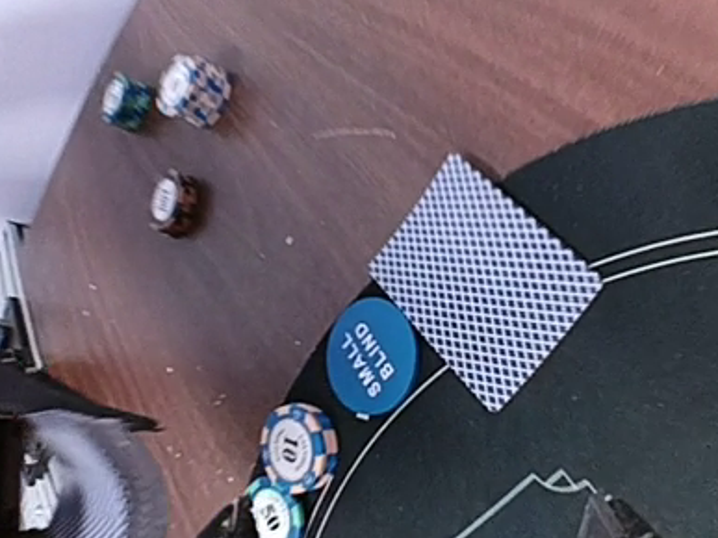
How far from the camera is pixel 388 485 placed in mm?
247

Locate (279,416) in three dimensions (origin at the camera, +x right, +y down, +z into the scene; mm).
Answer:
(-37, 67, 282)

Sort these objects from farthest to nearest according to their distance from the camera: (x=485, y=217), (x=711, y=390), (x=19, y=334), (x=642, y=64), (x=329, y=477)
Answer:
(x=19, y=334) > (x=329, y=477) > (x=485, y=217) > (x=642, y=64) > (x=711, y=390)

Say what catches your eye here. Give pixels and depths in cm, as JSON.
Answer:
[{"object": "teal poker chip", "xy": [275, 520], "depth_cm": 27.8}, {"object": "round blue button", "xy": [371, 357], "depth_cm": 25.9}, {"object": "striped poker chip", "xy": [297, 448], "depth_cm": 27.1}]

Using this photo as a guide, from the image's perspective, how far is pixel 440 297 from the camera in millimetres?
244

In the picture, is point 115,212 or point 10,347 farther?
point 10,347

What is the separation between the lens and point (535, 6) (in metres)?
0.24

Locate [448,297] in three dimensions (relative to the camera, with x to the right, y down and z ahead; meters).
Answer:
(0.034, 0.011, 0.241)

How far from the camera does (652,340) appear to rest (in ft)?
0.61

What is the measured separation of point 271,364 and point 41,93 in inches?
18.59

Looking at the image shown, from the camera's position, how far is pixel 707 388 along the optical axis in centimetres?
17.1

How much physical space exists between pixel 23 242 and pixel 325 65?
1.663ft

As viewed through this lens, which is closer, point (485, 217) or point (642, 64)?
point (642, 64)

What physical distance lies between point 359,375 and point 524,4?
0.560ft

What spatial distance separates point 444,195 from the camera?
250mm

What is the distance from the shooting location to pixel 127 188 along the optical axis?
0.45m

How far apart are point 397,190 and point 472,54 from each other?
67 mm

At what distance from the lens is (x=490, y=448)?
0.22 meters
